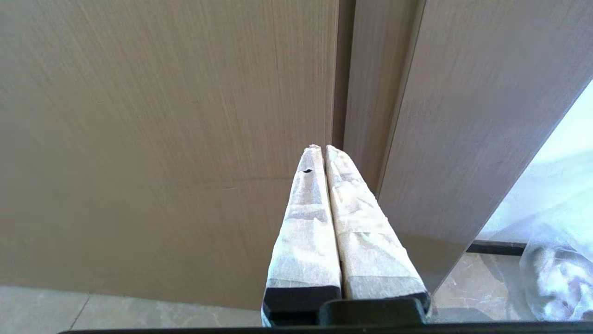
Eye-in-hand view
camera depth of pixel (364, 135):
15.9 inches
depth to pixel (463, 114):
14.0 inches
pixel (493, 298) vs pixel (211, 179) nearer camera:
pixel (211, 179)
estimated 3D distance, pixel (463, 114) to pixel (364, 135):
4.7 inches
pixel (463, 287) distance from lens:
29.4 inches
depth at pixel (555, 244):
32.3 inches
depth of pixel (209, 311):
29.3 inches
